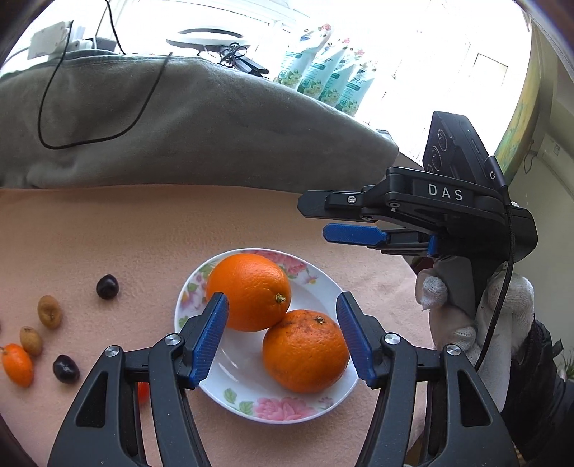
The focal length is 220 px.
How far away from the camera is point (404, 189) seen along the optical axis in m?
0.097

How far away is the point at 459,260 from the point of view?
11.3cm

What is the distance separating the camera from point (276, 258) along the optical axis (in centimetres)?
25.0

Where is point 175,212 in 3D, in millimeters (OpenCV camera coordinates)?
(-143, -36, 270)

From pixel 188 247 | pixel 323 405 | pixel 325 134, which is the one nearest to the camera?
pixel 323 405

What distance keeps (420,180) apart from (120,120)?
30.5 cm

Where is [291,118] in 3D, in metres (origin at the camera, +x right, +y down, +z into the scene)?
(0.013, -0.179, 0.294)

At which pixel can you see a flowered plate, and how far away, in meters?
(276, 406), 0.131 meters

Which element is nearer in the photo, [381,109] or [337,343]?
[337,343]

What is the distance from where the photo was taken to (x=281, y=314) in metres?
0.159

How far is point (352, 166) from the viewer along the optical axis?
0.420 m

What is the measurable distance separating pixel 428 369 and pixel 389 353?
1.8 cm

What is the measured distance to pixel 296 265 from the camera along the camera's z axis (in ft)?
0.833

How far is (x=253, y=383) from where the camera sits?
15.0 cm

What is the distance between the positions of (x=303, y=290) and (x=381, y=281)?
0.554 ft

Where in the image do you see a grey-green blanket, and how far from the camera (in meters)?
(186, 122), 0.225 meters

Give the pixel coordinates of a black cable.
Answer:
(39, 120)

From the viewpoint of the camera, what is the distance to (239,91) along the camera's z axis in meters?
0.234

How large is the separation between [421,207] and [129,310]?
0.235 m

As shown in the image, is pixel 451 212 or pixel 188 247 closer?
pixel 451 212
